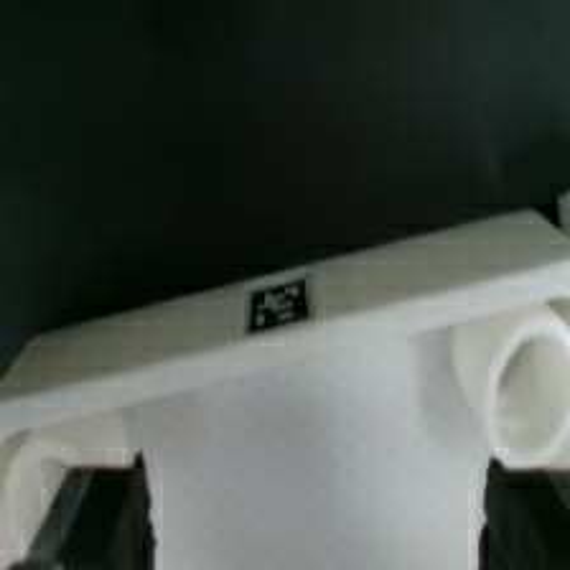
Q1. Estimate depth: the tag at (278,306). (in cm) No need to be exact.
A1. 14 cm

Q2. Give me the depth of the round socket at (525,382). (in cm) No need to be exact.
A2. 15 cm

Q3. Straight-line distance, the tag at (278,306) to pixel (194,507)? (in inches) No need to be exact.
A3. 3 in

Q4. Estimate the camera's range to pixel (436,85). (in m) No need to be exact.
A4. 0.14 m

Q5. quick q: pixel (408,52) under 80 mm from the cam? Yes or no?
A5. No

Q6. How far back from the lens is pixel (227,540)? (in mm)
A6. 174 mm

